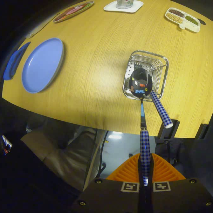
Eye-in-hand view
Which is nearest the camera out of the spoon near <141, 96> and the spot at <180, 80>? Answer in a sentence.

Measured from the camera, the closer of the spoon near <141, 96> and the spot at <180, 80> is the spoon near <141, 96>.

Tell me how far into the scene the fork near <160, 109> sits, measured from the camera. Answer in inches. A rough figure will do. Answer in a sentence.

Looking through the camera, the fork near <160, 109> is about 6 inches away.

How far does the spot at <104, 100> lie from the point of view of this shot? Answer in inches. A rough figure will do. Answer in a sentence.

The spot at <104, 100> lies at roughly 12 inches from the camera.

Give me the range from the camera to the spot at <131, 114>. Answer in inches. A rough figure will do. Answer in a sentence.

In camera coordinates, the spot at <131, 114> has a depth of 11 inches.

What's the depth to the spot at <176, 91>? Answer in inches. A rough figure will do. Tell me briefly.

The spot at <176, 91> is at a depth of 10 inches.

